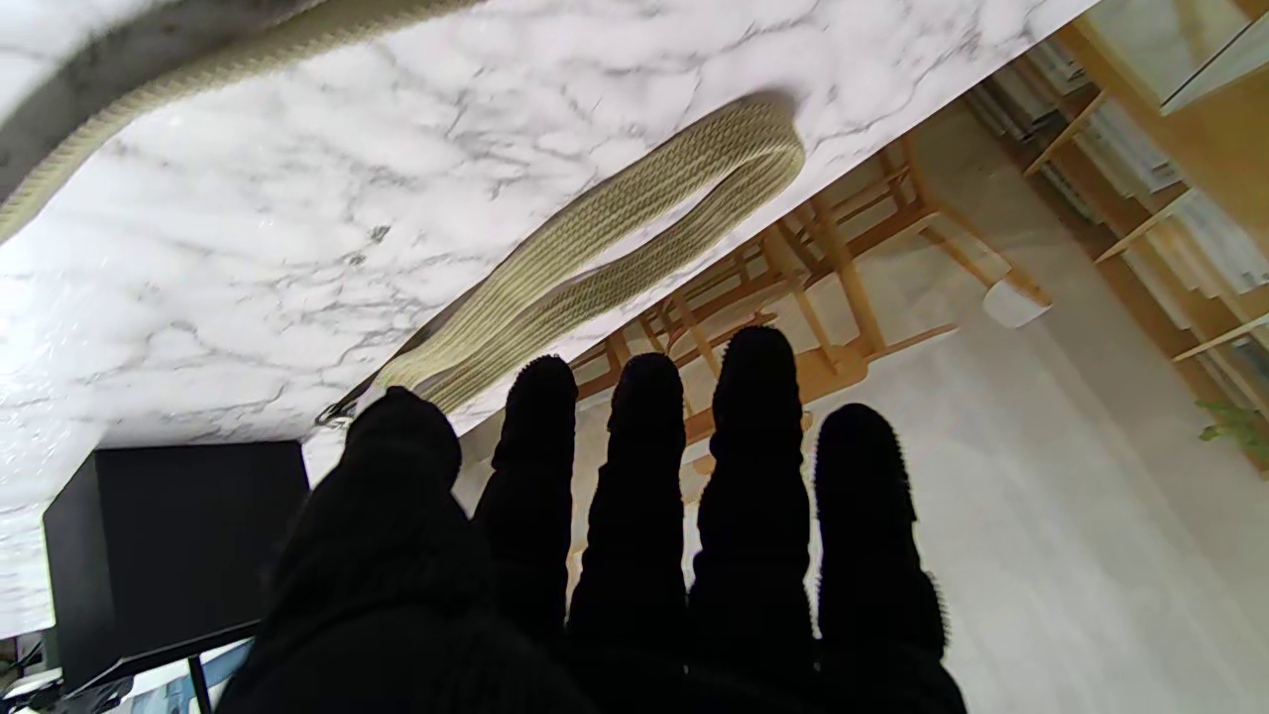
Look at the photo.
Q: Teleop here, how wide is the box so I can set the jaws?
[A] 3.9cm
[B] 8.1cm
[C] 1.9cm
[D] 16.5cm
A: D
